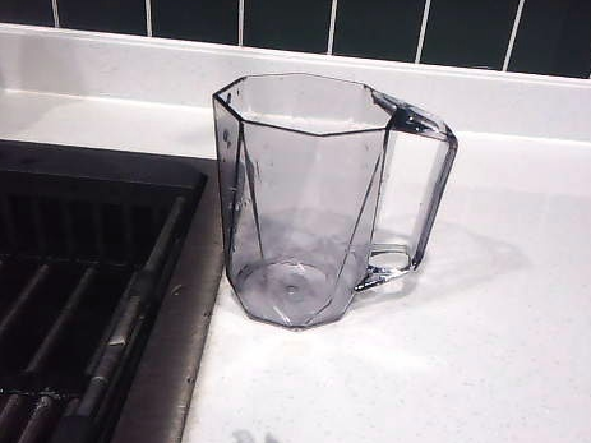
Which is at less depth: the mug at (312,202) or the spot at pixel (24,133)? The mug at (312,202)
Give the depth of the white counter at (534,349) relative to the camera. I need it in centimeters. Approximately 27.5 cm
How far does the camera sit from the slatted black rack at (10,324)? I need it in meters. Approximately 0.362 m
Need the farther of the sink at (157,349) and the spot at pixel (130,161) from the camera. The spot at pixel (130,161)
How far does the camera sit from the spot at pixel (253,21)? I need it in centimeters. Approximately 49.6 cm
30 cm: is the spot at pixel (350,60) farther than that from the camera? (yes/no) Yes
